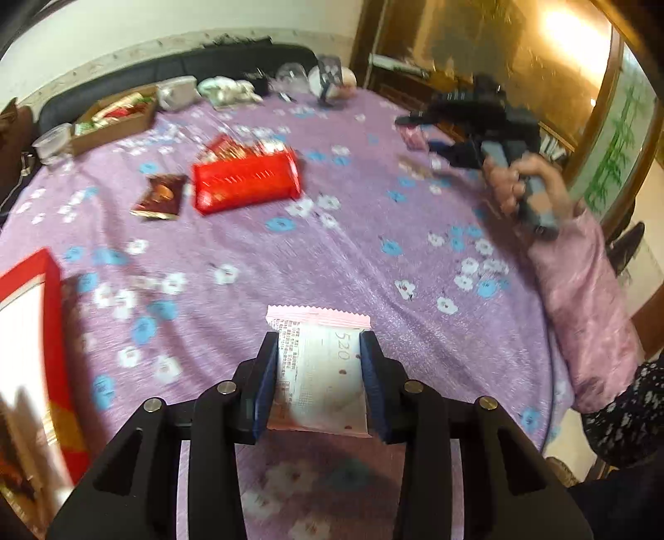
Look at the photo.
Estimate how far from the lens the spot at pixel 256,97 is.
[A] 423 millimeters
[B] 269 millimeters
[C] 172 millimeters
A
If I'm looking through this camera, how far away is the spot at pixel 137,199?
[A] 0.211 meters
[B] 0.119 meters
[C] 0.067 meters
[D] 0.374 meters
A
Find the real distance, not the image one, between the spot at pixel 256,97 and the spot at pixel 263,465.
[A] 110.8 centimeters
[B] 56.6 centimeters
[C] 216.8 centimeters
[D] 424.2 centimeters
B
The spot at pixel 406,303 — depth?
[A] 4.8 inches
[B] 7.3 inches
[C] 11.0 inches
B
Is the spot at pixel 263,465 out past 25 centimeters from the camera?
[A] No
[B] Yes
A
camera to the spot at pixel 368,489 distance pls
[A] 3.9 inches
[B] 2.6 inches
A
